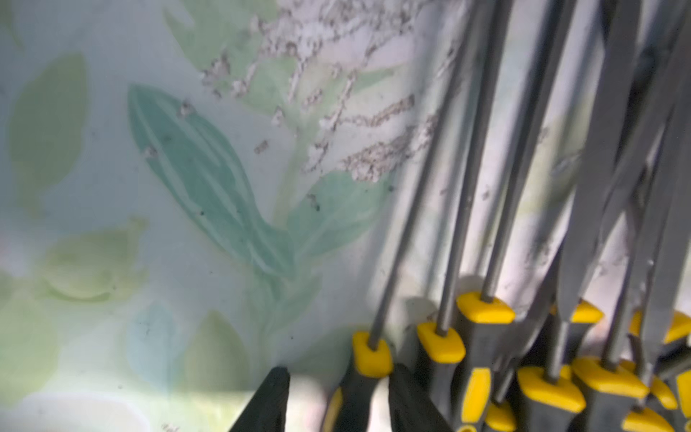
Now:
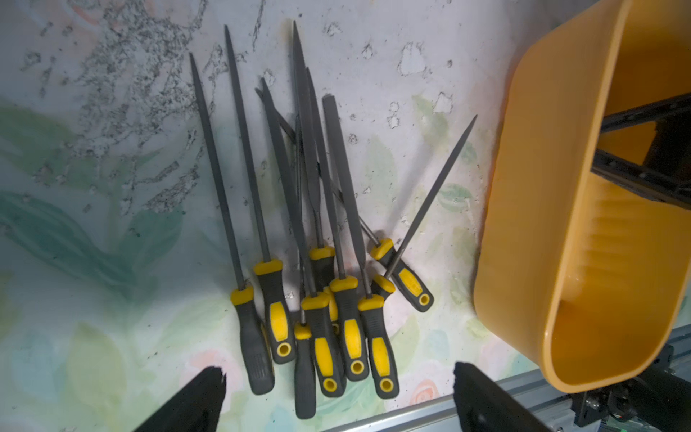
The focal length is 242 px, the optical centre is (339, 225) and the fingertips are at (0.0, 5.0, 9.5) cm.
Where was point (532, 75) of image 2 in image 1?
out of view
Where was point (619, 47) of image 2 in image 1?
out of view
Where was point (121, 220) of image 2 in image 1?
[303, 178]
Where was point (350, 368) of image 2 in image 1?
out of view
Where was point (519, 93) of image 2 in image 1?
out of view
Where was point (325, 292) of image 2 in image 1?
[564, 376]
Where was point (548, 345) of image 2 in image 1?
out of view
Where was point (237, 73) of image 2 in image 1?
out of view
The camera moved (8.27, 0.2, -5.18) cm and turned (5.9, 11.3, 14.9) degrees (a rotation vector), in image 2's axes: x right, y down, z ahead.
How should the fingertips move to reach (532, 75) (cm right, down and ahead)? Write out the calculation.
In image 1: out of view, so can't triangulate
Estimated depth ≈ 16.2 cm
Right of the camera ≈ 12.9 cm
Down from the camera ≈ -9.4 cm
From the fingertips = (right, down, depth) − fingertips = (12.9, -9.4, 16.2) − (0.0, 5.0, 9.5) = (12.9, -14.4, 6.7) cm
Between the fingers? no
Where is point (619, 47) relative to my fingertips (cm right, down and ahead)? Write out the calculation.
In image 1: out of view, so can't triangulate
Estimated depth ≈ 11.9 cm
Right of the camera ≈ 13.8 cm
Down from the camera ≈ -8.2 cm
From the fingertips = (right, down, depth) − fingertips = (13.8, -8.2, 11.9) − (0.0, 5.0, 9.5) = (13.8, -13.2, 2.4) cm
Between the fingers? no
